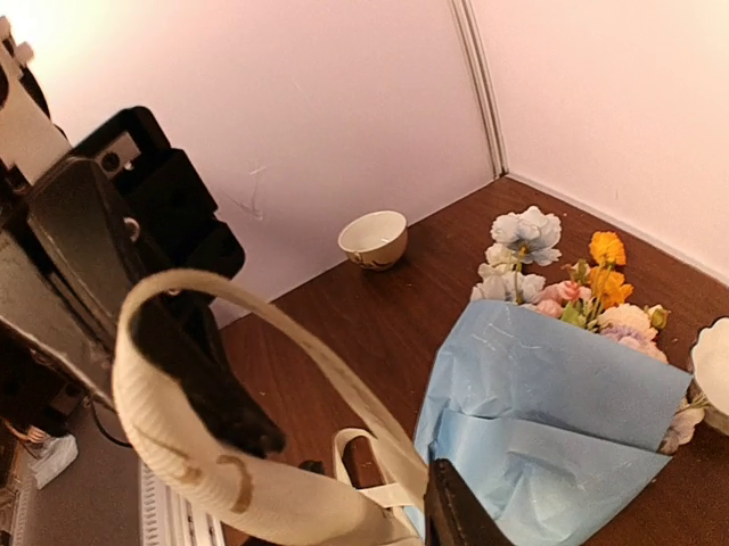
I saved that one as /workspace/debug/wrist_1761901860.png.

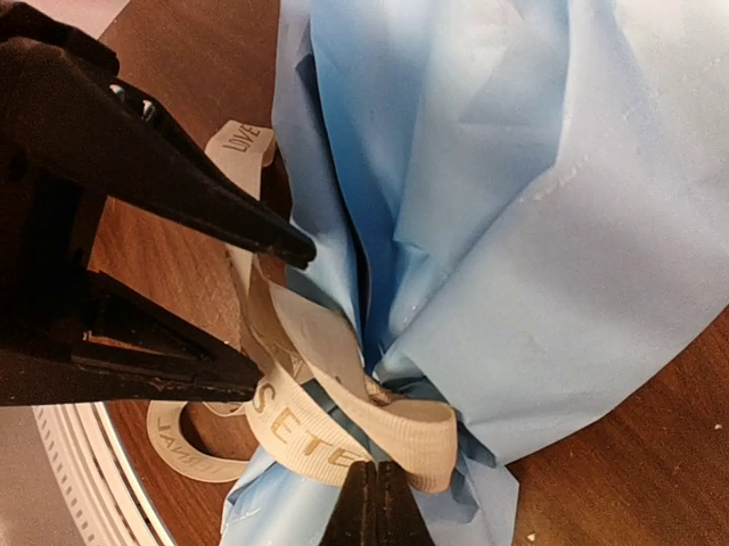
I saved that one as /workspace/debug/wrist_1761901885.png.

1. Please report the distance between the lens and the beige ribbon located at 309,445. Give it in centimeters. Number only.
9.8
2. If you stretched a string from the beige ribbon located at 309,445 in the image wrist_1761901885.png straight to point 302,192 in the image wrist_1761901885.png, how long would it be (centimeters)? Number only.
7.6
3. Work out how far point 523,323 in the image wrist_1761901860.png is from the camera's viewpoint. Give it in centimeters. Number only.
31.9
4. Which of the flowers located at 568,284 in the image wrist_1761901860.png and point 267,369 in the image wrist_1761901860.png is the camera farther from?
point 267,369 in the image wrist_1761901860.png
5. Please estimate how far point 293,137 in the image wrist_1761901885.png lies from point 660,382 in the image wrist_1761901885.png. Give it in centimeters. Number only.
16.4
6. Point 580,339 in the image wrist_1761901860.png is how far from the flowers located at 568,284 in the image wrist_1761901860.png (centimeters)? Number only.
18.5
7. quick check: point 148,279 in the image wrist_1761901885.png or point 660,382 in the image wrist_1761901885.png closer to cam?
point 660,382 in the image wrist_1761901885.png
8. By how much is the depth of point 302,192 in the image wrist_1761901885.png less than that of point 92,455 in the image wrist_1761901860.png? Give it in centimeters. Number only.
37.2
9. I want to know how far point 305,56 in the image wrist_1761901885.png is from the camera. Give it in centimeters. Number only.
11.3
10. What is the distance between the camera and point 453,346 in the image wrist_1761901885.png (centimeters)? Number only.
7.4
